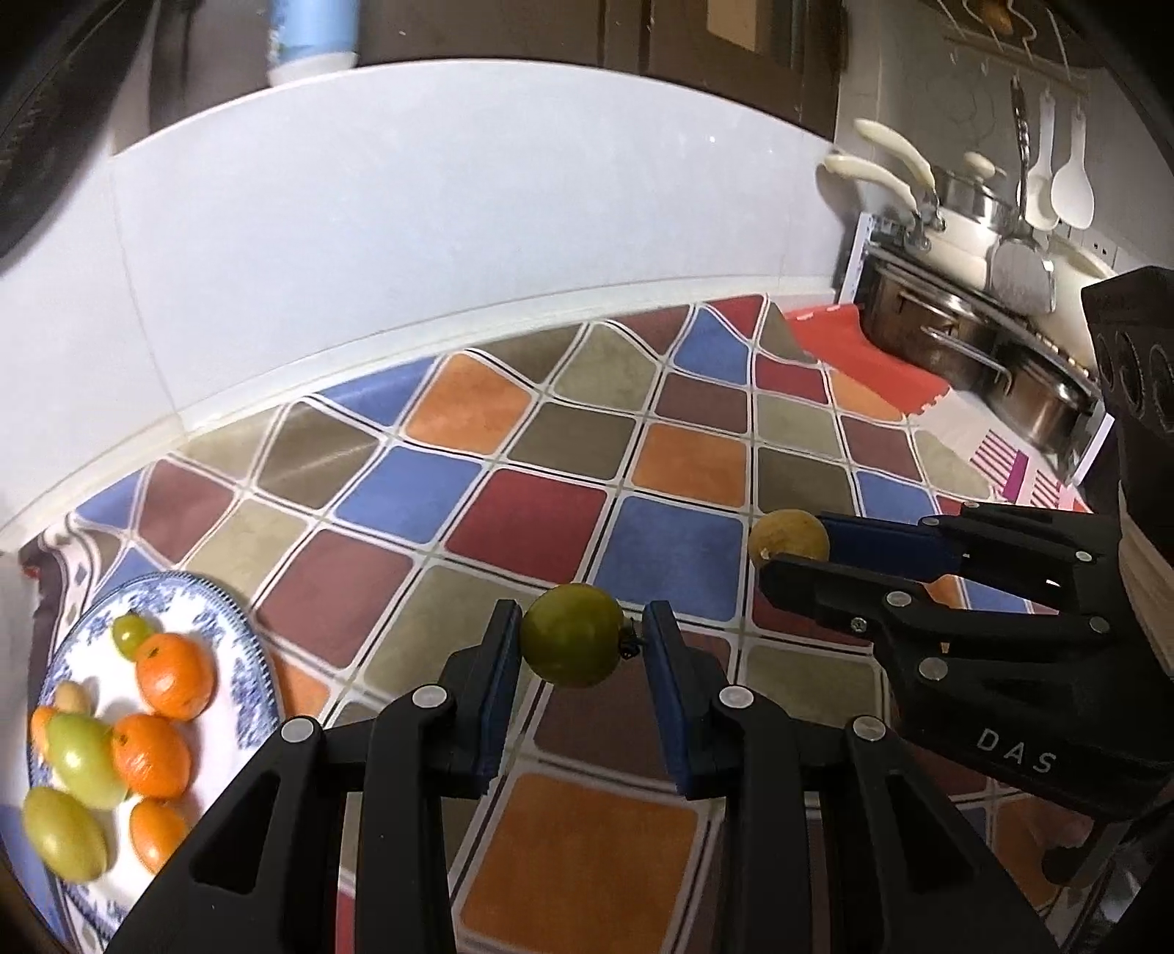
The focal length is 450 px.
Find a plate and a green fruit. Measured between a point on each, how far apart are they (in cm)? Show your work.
Plate: pixel (242, 632), depth ≈ 15.5 cm
Green fruit: pixel (572, 635), depth ≈ 10.6 cm
Offset in the image plane ≈ 15.4 cm
Depth offset = 15.5 − 10.6 = 4.9 cm
Total distance = √(offset in the image plane² + depth offset²) = √(15.4² + 4.9²) = 16.2 cm
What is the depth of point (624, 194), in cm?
29.0
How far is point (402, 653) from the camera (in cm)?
17.1
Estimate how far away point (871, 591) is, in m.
0.10
